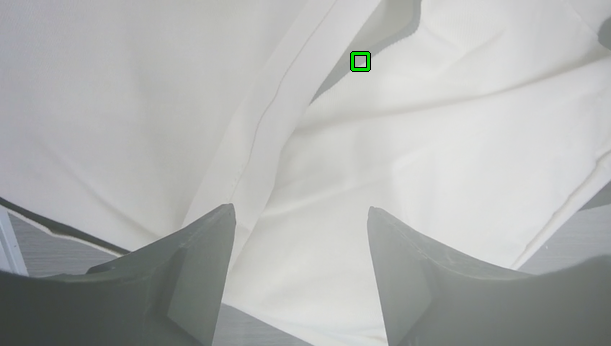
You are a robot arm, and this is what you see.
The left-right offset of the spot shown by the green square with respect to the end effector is 3 cm to the right.
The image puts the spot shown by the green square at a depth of 15 cm.
